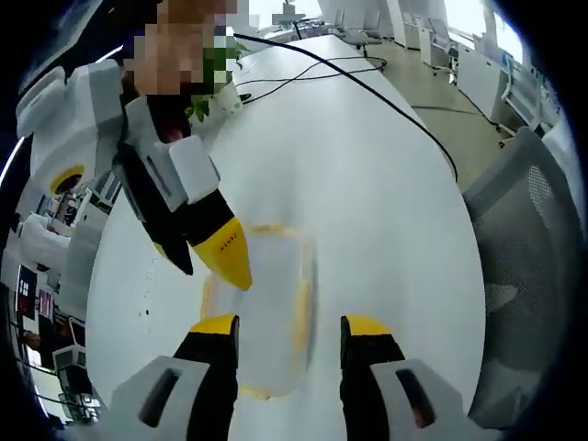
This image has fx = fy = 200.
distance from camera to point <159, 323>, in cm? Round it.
It's about 28 centimetres away.
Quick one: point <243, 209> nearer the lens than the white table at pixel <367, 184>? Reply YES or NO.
NO
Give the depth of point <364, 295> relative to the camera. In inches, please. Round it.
8 inches from the camera.
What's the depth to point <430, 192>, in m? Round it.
The depth is 0.23 metres.
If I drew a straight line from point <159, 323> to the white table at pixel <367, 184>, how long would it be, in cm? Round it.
Approximately 44 centimetres.
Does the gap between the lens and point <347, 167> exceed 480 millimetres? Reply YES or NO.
NO
